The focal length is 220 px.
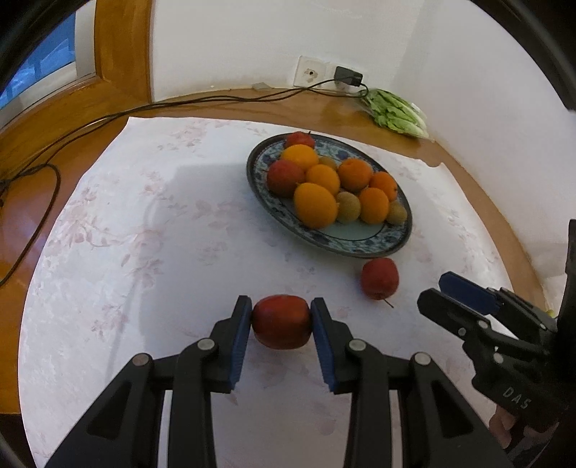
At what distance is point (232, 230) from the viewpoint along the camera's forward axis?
6.62 inches

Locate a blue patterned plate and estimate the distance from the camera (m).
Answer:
(360,247), 0.175 m

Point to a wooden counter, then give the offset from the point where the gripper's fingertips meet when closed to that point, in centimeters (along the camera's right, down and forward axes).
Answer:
(324, 108), offset (9.8, -32.7, 26.3)

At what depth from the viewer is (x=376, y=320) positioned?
0.150 metres

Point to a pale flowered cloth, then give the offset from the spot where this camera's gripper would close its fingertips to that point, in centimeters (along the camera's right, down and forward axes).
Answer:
[144,234], offset (-10.4, -4.4, 1.9)

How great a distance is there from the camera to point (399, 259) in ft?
0.622

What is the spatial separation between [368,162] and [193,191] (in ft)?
0.679

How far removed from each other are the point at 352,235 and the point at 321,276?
1.99 inches

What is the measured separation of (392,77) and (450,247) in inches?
27.10

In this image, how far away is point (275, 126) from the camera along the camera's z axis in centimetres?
29.4

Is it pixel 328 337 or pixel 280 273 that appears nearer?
pixel 328 337

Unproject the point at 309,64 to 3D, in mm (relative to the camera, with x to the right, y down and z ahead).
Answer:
(75, -442, 398)

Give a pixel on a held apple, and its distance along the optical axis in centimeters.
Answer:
[281, 327], 10.3 centimeters

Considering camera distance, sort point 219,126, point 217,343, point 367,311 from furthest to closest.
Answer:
point 219,126 → point 367,311 → point 217,343

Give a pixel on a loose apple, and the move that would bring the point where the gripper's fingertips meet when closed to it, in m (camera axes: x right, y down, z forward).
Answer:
(380, 278), offset (0.072, -0.012, 0.011)

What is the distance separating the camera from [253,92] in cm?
38.3

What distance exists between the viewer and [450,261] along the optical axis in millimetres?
206

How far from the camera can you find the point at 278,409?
10.5cm

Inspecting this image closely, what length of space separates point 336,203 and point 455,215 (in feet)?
0.824

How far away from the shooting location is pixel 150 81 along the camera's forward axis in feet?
0.866

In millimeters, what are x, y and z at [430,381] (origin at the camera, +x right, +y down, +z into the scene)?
(52, 46, 51)

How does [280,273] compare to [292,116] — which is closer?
[280,273]
